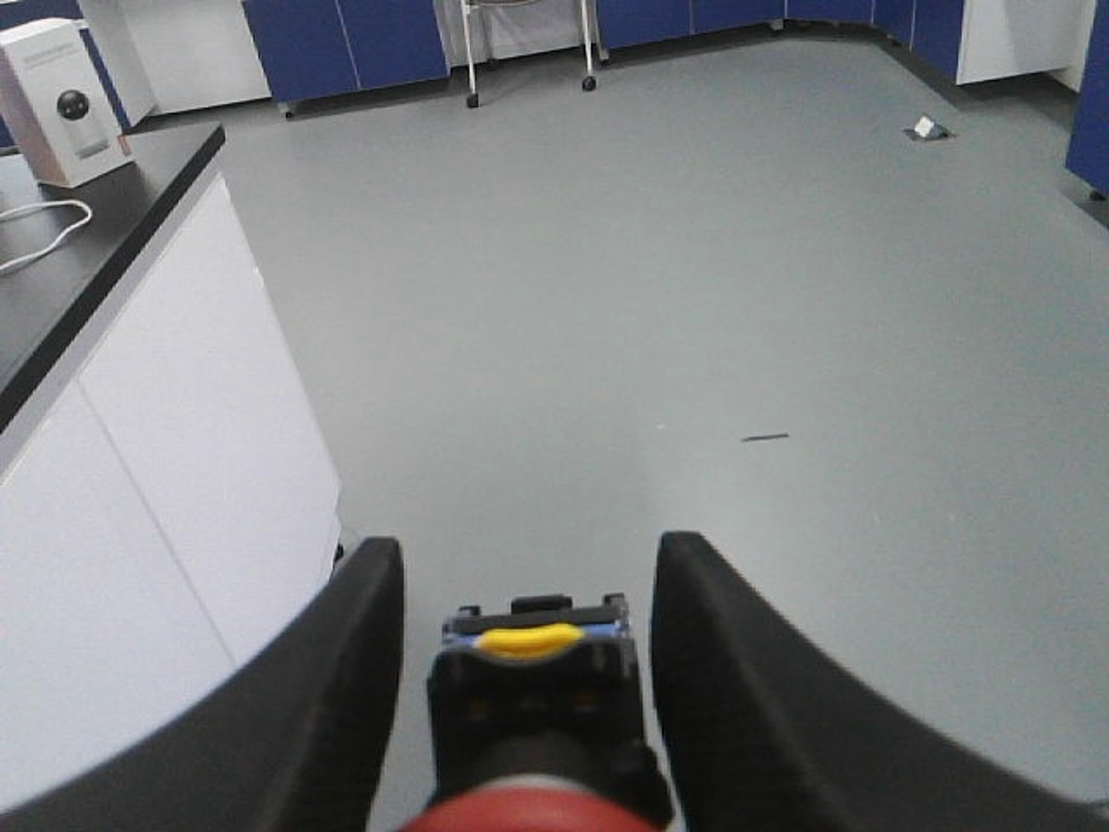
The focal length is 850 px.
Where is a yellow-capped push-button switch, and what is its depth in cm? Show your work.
Location: (532, 642)
Opposite edges: (477, 647), (582, 636)
Size in the image = sqrt((582 - 477)^2 + (647 - 636)^2) = 106 px
Physical size: about 1.4 cm
Depth = focal length * physical size / size in the image = 850 * 1.4 / 106 = 11.2 cm
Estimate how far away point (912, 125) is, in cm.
273.3
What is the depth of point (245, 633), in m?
1.10
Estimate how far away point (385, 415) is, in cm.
190.4
